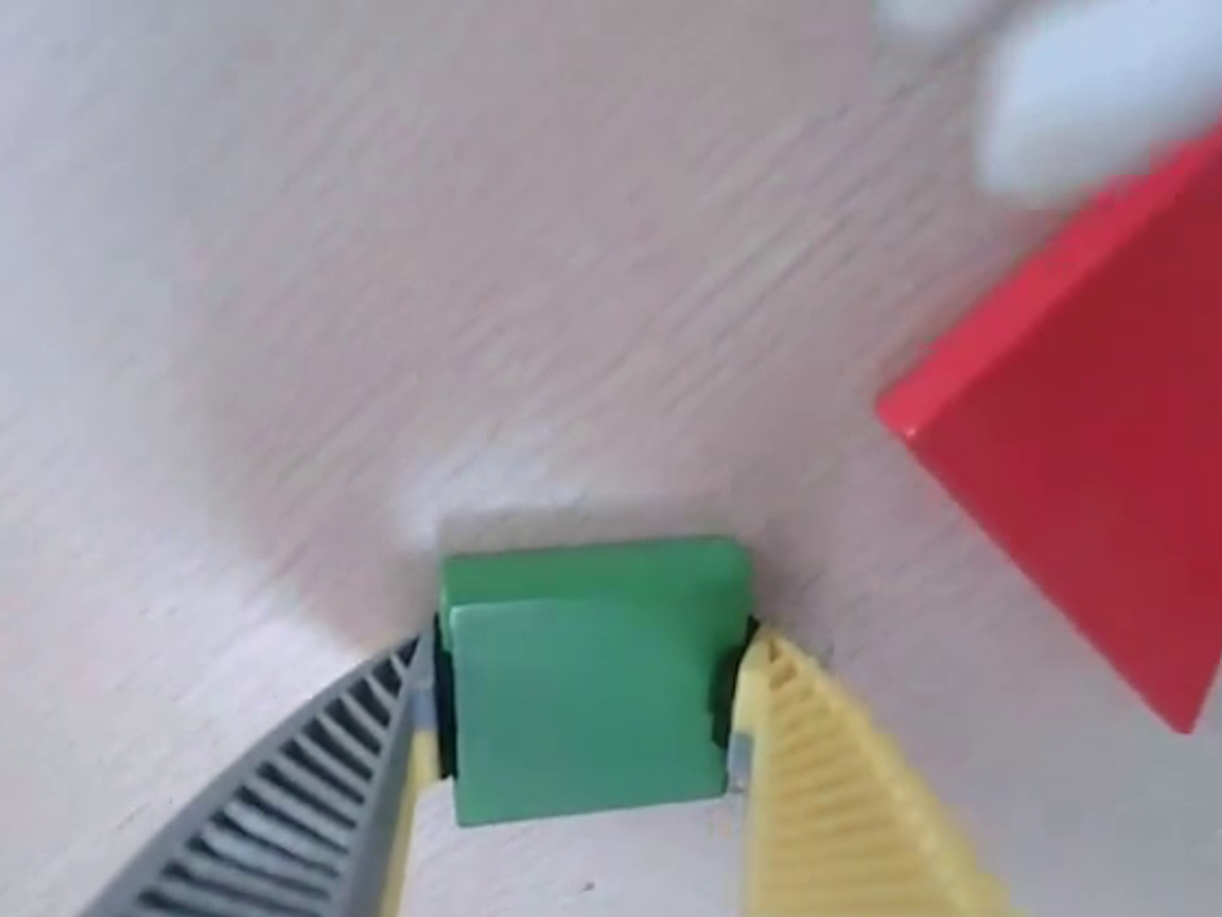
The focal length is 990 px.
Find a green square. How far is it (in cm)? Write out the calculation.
Position in the image: (590, 688)
Endpoints: (586, 547), (607, 810)
Apparent size = sqrt((607 - 586)^2 + (810 - 547)^2) = 264 px
Physical size: about 3.7 cm
Distance = focal length * physical size / apparent size = 990 * 3.7 / 264 = 13.9 cm
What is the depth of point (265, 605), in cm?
13.1
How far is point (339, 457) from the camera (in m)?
0.123
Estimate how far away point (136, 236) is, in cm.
10.8
